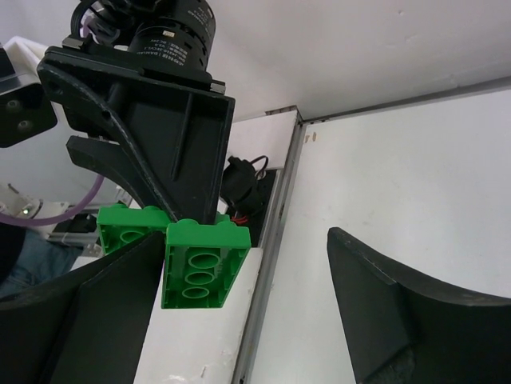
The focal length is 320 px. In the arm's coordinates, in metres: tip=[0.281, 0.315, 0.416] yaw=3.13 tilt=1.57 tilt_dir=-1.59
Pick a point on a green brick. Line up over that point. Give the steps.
Green brick: at (121, 224)
Going straight down, the gripper lands at: (370, 379)
Error right in the picture ≈ -0.052 m
Error up in the picture ≈ 0.004 m
Picture right, in the arm's axes = (cos(yaw), sin(yaw)) = (cos(3.13), sin(3.13)) = (-1.000, 0.012)
Picture up, in the arm's axes = (-sin(yaw), cos(yaw)) = (-0.012, -1.000)
Move = error right × picture right + error up × picture up = -0.052 × (-1.000, 0.012) + 0.004 × (-0.012, -1.000) = (0.052, -0.005) m
Goal = tip + move = (0.281, 0.315) + (0.052, -0.005) = (0.333, 0.310) m
Distance to move = √(0.052² + (-0.005)²) = 0.052 m
Already lined up (within 0.02 m)? 0.052 ≥ 0.02, so no
